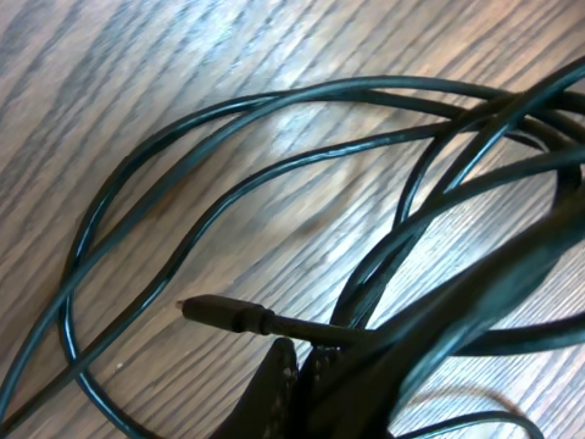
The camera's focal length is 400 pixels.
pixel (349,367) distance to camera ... 0.076 m
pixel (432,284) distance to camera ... 0.180 m
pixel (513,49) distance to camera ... 0.161 m
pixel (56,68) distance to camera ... 0.134 m
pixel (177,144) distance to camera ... 0.146 m
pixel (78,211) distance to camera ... 0.145 m
